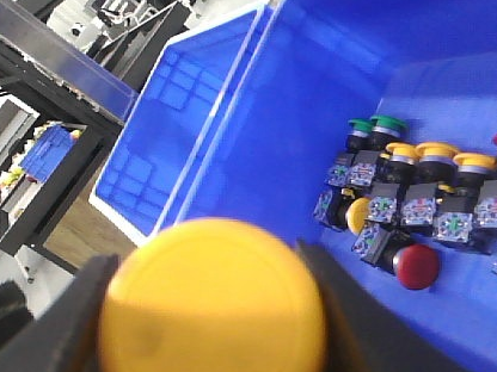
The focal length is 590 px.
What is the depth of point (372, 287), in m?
0.540
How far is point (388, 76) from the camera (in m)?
0.663
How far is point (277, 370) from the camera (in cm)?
9.0
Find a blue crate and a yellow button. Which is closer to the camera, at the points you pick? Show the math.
Blue crate: pixel (158, 153), depth ≈ 103.0 cm
Yellow button: pixel (214, 328), depth ≈ 9.4 cm
Compare the depths: 9.4 < 103.0
Closer to the camera: yellow button
